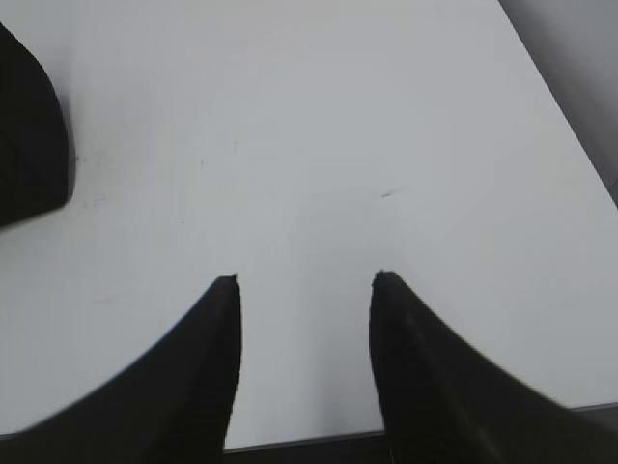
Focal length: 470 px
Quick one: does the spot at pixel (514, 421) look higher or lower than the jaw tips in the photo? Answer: lower
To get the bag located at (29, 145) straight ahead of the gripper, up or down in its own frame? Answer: down
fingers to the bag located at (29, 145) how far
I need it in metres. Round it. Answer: 0.32
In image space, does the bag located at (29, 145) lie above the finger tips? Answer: yes
